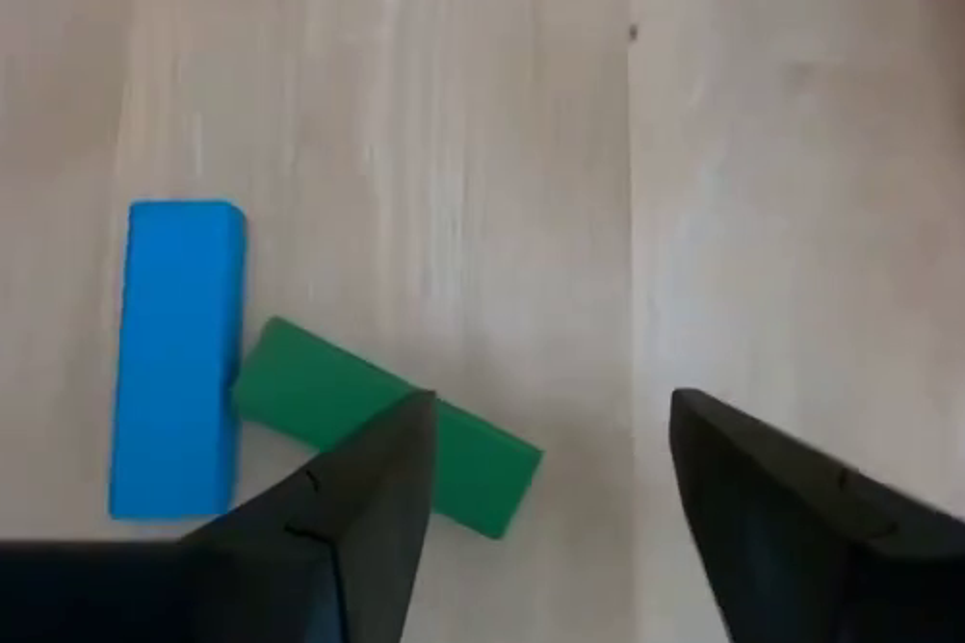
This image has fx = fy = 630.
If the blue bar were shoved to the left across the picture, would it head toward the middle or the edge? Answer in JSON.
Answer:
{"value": "the edge"}
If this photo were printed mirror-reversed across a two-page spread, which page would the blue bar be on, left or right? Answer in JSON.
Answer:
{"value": "right"}
